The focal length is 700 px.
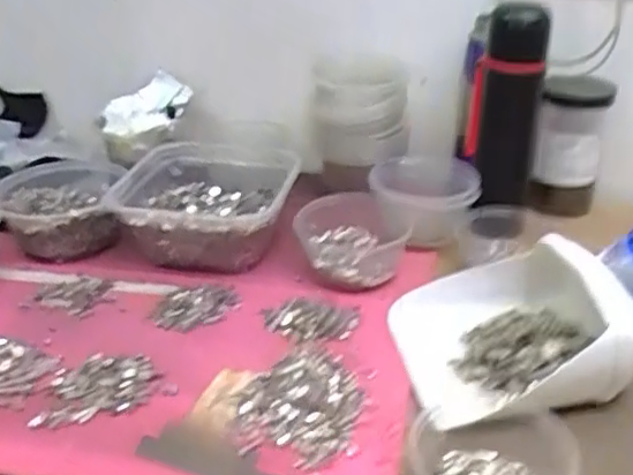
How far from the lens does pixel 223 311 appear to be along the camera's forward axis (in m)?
0.64

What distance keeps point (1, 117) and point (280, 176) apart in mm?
461

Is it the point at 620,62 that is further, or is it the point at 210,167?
the point at 210,167

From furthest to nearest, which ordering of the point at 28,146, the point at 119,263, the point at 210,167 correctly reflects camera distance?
the point at 28,146 > the point at 210,167 > the point at 119,263

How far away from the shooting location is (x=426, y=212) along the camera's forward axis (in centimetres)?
70.3

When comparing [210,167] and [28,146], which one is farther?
[28,146]

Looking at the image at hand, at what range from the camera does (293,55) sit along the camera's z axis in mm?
817

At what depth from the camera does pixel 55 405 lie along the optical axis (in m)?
0.56

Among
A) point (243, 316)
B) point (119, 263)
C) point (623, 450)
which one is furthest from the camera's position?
point (119, 263)

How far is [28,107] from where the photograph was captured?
101.0 centimetres

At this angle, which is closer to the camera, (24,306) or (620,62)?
(24,306)

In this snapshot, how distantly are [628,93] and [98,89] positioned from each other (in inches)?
26.98

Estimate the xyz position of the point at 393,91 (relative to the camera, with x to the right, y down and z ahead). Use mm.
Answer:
(92, -174, 833)

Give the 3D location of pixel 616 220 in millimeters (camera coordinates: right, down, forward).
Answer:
(363, -20, 832)

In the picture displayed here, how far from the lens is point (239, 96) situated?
90.3 centimetres

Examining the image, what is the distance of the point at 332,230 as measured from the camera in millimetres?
725

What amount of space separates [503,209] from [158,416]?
0.40 m

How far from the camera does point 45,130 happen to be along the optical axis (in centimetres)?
100.6

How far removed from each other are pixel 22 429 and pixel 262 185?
1.181ft

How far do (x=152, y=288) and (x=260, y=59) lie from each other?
323 millimetres

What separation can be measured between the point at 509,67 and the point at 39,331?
505mm

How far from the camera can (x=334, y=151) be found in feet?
2.70

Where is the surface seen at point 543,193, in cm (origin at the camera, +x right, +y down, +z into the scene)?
(27.0, -5.3, 82.2)
